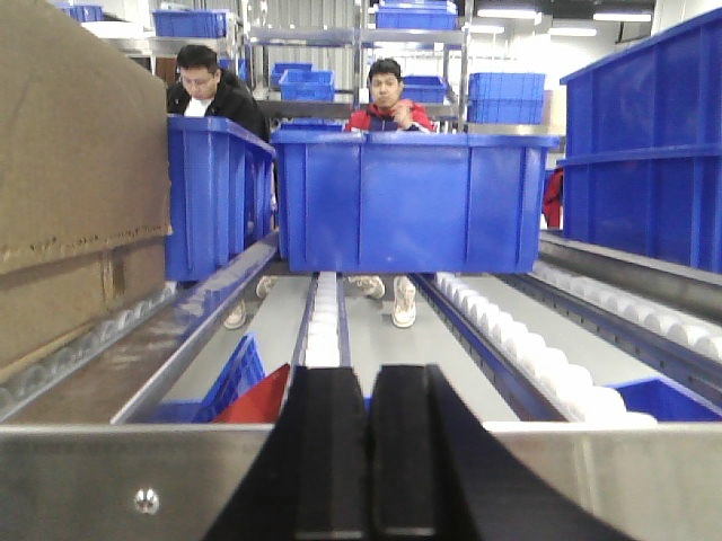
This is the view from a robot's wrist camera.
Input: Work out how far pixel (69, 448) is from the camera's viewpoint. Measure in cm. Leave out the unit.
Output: 20.0
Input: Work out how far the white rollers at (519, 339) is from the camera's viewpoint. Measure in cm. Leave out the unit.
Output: 40.8
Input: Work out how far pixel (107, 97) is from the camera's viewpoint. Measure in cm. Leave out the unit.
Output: 41.2
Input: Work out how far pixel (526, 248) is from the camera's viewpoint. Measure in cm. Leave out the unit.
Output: 71.7
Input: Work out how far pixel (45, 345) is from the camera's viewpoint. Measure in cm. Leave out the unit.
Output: 35.1
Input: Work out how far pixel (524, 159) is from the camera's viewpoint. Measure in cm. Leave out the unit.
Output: 70.0
